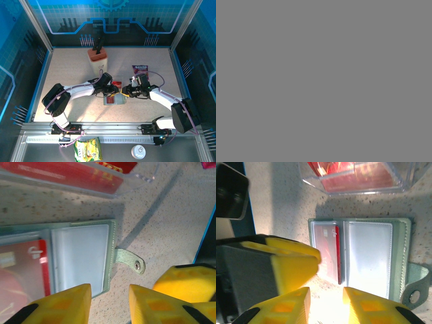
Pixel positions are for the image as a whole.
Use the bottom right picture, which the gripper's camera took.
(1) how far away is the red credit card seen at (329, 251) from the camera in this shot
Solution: 7.6 in
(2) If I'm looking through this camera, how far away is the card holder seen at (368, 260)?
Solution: 5.9 in
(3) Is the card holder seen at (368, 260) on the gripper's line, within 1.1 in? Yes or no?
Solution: No
